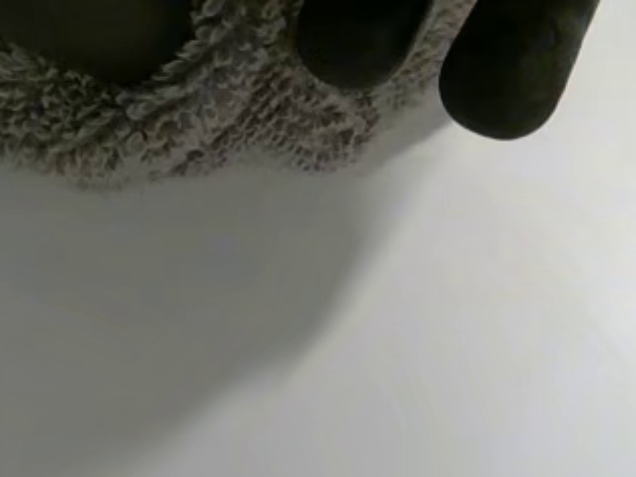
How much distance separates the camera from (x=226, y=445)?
0.472 feet

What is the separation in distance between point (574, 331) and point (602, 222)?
42 mm

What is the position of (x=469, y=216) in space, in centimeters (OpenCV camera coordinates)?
(3.7, -0.6, 20.0)

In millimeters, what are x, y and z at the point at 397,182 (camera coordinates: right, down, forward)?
(18, -13, 187)

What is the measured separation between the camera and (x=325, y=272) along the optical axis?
16.8 cm

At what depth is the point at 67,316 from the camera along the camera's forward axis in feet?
0.436

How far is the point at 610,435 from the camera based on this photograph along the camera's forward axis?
195 millimetres

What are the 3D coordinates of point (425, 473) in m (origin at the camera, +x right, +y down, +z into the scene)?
(0.021, 0.046, 0.165)

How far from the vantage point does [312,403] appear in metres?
0.156

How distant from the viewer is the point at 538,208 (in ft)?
0.717

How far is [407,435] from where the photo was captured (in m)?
0.165

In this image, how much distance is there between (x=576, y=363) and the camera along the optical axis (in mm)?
199

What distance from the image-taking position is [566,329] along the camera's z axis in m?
0.203

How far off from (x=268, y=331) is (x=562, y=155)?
0.404 feet
